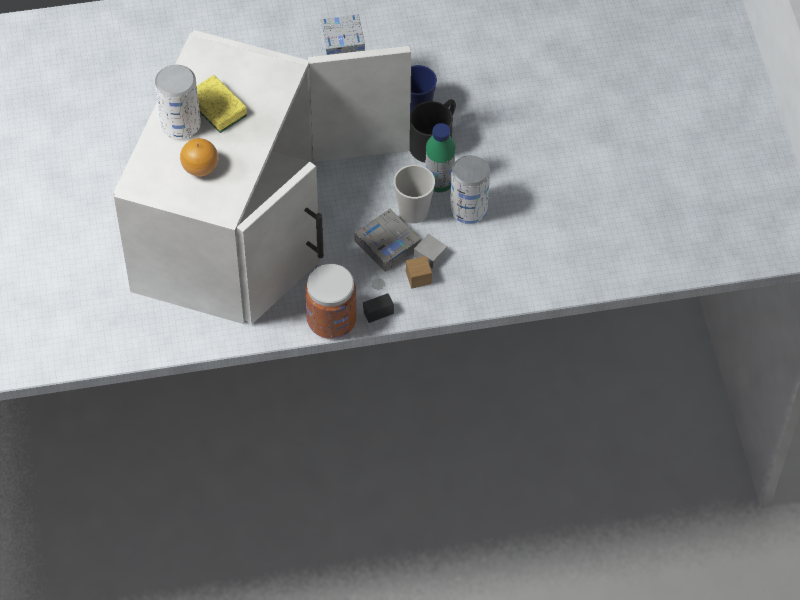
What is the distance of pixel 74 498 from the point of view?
4.682m

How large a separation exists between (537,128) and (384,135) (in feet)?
0.948

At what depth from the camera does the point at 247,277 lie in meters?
3.732

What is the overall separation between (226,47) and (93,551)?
4.195ft

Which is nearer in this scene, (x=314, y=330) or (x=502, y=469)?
(x=314, y=330)

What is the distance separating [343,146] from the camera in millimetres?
4014

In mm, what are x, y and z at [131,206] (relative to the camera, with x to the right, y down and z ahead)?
(-435, -151, 3660)

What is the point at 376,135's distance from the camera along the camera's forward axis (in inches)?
157.55

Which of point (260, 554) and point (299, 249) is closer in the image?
point (299, 249)

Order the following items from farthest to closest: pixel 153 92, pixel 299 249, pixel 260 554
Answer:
pixel 260 554 → pixel 153 92 → pixel 299 249

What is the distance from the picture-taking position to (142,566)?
460.0 cm

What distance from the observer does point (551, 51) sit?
418.3cm

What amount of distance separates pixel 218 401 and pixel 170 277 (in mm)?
1031

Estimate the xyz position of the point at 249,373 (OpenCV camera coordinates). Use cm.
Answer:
(-32.3, 15.8, 484.6)

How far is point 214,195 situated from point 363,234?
0.365 m

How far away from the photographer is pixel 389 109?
394.3 cm

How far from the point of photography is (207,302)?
151.14 inches
